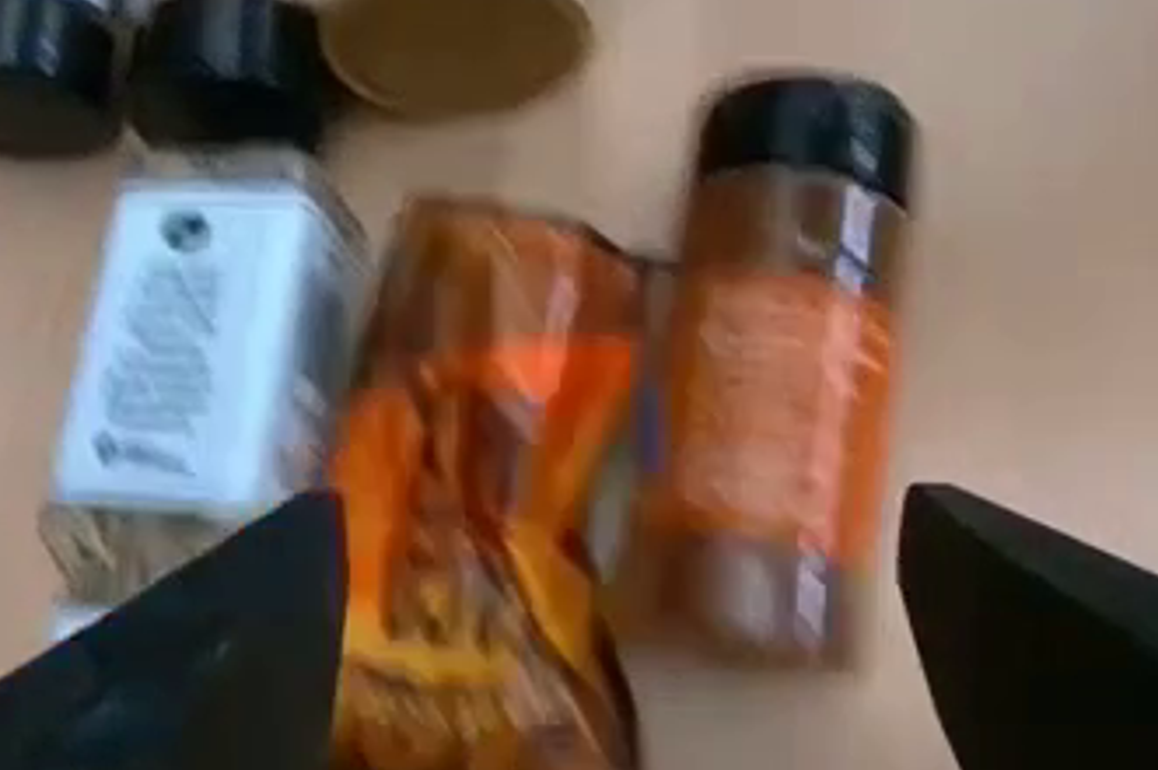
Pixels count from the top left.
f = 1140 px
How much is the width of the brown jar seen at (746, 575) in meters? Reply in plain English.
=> To grasp the brown jar seen at (746, 575), the gripper must open about 0.041 metres.
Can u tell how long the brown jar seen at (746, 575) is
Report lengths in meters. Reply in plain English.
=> Measured end to end, the brown jar seen at (746, 575) is approximately 0.106 metres.
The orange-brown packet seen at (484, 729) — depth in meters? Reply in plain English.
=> From where the picture was taken, the orange-brown packet seen at (484, 729) is about 0.205 metres away.
